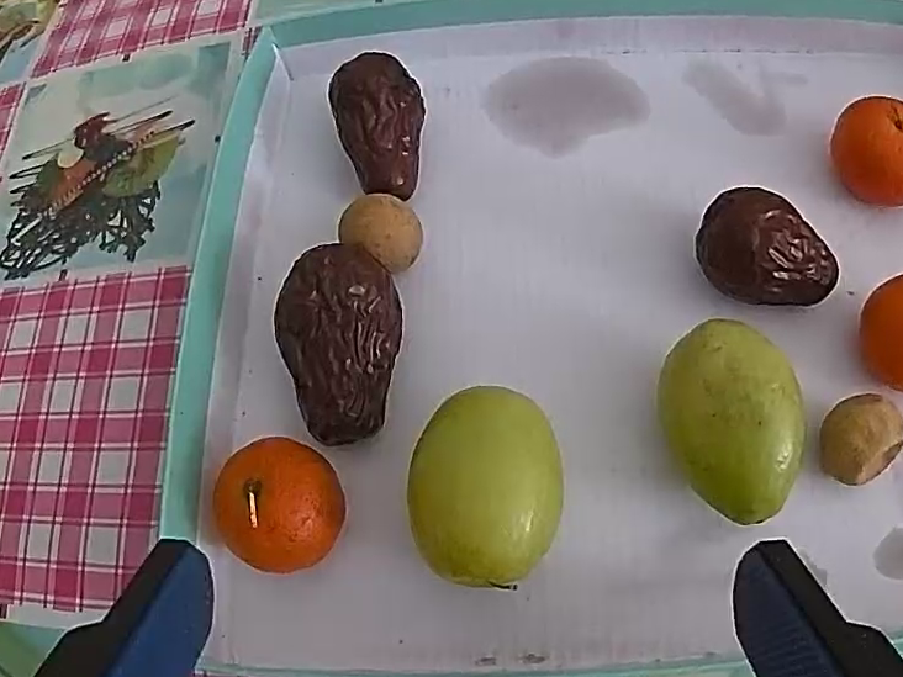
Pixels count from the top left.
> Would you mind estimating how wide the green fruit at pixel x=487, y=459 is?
4 cm.
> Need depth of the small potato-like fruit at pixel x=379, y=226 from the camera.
23 cm.
